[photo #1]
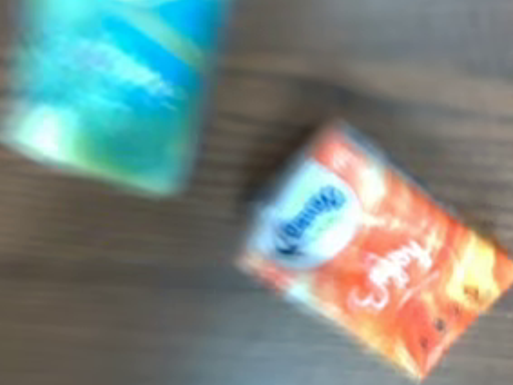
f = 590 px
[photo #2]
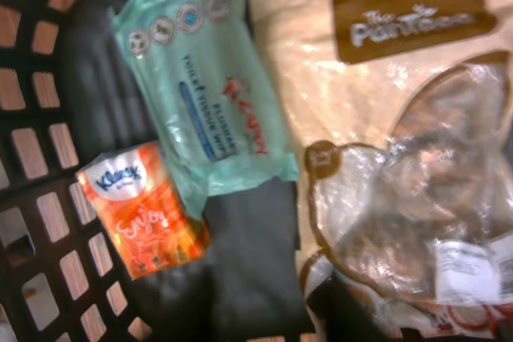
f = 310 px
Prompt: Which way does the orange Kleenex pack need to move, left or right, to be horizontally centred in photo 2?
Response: right

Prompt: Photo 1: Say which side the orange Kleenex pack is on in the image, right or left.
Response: right

